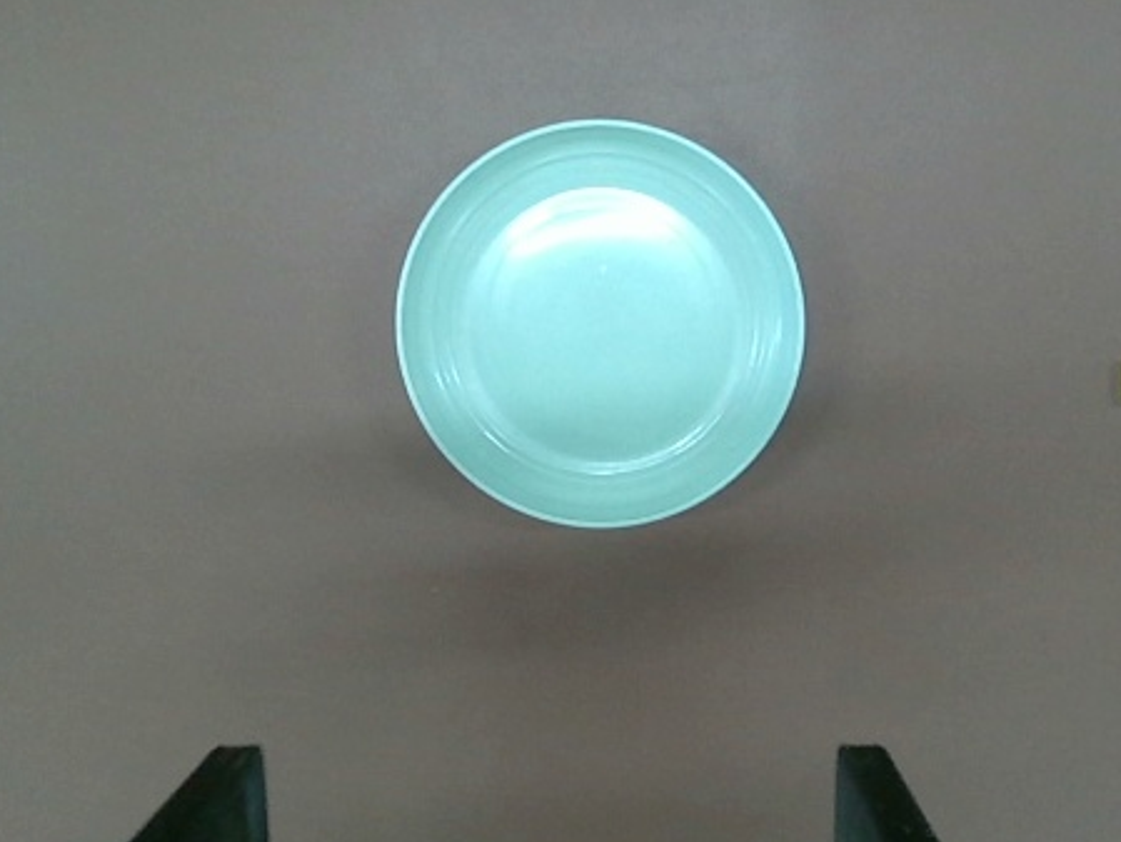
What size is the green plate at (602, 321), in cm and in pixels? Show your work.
True size ~ 19.7 cm
Edges: (600, 121), (600, 525)
Size in pixels = 525 - 121 = 404 px
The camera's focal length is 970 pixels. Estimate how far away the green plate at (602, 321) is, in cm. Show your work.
Distance = focal length * true size / size in pixels = 970 * 19.7 / 404 = 47.3 cm
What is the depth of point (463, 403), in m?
0.487
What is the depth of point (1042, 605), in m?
0.515
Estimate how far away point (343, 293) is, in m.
0.492
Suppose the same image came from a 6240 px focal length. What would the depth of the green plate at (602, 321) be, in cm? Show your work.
Distance = focal length * true size / size in pixels = 6240 * 19.7 / 404 = 304.3 cm
